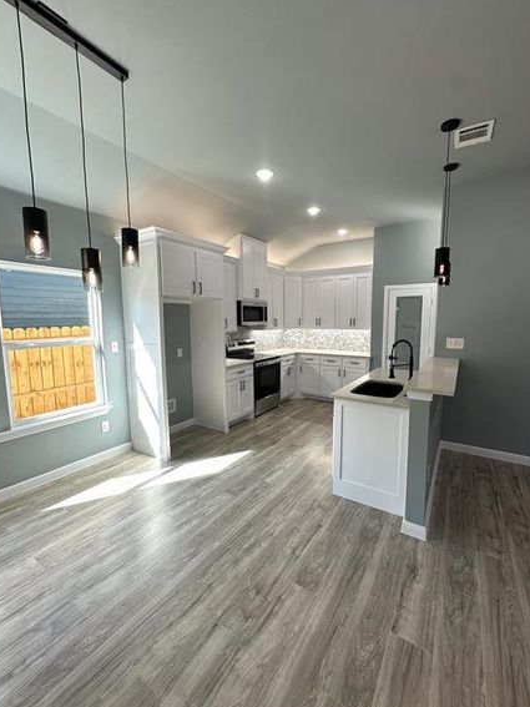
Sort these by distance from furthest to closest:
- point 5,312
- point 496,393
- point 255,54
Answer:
point 496,393, point 5,312, point 255,54

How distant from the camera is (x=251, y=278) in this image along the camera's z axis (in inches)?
204

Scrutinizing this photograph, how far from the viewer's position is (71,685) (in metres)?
1.42

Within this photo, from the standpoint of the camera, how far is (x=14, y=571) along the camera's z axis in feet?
6.78

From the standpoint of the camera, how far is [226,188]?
3.58 metres

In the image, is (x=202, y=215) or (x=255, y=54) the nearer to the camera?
(x=255, y=54)

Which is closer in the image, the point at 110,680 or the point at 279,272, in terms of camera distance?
the point at 110,680

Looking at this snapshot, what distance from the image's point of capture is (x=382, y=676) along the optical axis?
4.68 ft

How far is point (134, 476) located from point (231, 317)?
257cm

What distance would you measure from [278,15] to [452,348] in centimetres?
345

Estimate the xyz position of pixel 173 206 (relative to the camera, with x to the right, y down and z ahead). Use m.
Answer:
(-1.08, -1.75, 3.72)

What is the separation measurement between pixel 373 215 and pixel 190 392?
3.74 metres

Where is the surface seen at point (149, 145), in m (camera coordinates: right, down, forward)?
(-0.98, -1.76, 2.64)

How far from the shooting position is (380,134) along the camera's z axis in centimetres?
248

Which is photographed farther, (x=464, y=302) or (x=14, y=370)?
(x=464, y=302)

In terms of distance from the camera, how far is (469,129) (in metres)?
2.41

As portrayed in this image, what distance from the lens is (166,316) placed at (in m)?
4.27

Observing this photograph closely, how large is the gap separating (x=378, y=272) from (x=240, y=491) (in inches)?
163

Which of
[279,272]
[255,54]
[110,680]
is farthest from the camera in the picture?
[279,272]

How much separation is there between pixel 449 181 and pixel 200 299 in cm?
320

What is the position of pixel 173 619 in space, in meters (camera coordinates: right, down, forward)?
(-0.50, 1.44, 1.72)

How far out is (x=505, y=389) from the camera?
11.3 feet

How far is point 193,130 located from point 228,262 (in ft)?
7.92
